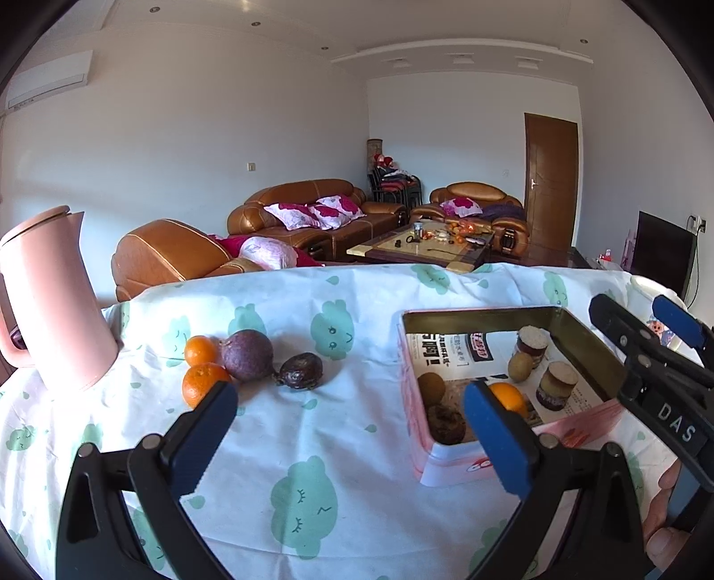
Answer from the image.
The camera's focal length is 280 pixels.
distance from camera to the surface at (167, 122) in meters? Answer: About 1.53m.
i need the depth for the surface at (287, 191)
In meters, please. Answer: About 2.65m.
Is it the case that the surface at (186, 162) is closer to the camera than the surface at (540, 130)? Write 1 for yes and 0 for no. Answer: 1
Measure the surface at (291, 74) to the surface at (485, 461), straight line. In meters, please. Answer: About 3.78m.
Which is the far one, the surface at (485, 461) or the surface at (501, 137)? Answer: The surface at (501, 137).
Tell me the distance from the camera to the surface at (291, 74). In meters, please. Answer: About 2.40m.
